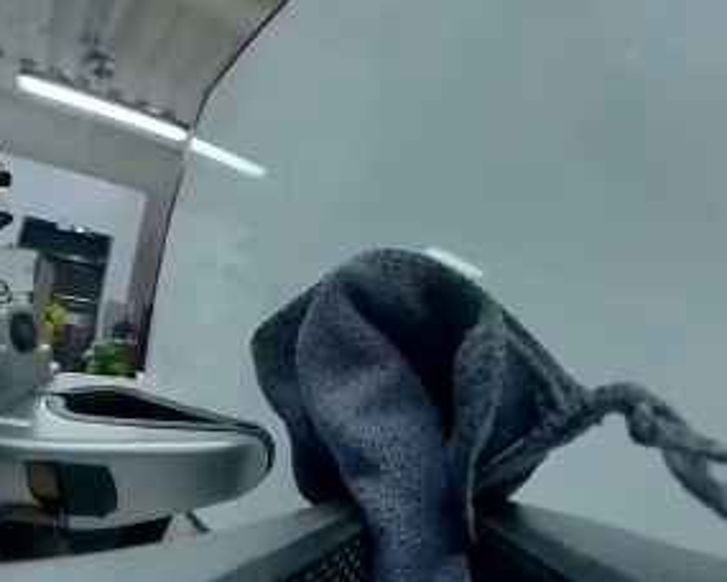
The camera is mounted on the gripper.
| point (554, 113) or point (618, 197) in front | Point (618, 197) |
| depth at point (146, 26) | 2.009 m |
| point (697, 348) z distance from camera | 0.143 m |
